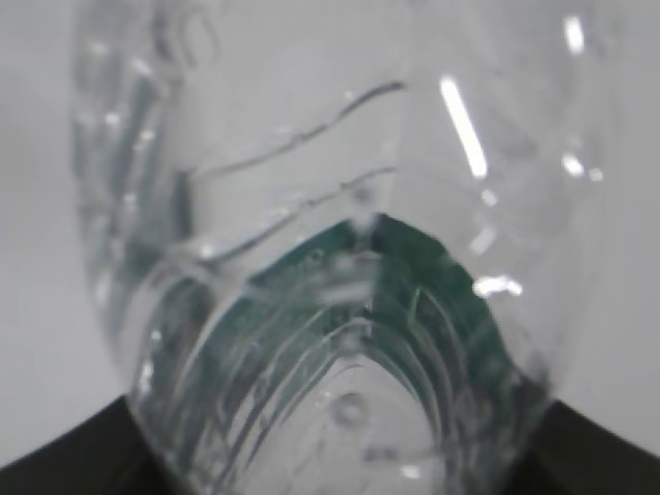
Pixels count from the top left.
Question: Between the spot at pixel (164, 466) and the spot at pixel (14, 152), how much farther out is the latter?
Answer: approx. 0.187m

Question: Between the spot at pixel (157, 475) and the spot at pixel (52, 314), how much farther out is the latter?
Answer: approx. 0.255m

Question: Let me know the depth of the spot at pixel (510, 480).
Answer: approx. 0.074m

